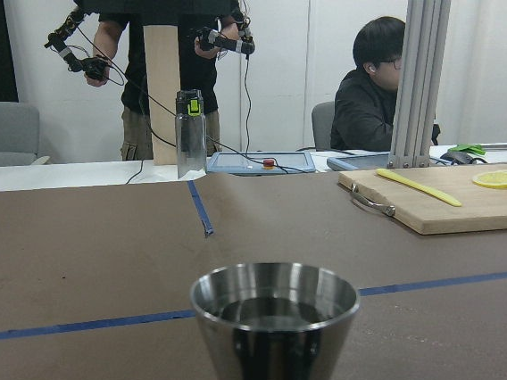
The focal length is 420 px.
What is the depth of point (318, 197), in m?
0.603
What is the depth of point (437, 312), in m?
0.320
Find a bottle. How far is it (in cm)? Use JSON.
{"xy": [189, 119], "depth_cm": 90.1}
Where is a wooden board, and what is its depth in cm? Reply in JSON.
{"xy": [489, 209], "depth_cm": 49.7}
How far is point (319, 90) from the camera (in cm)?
266.8
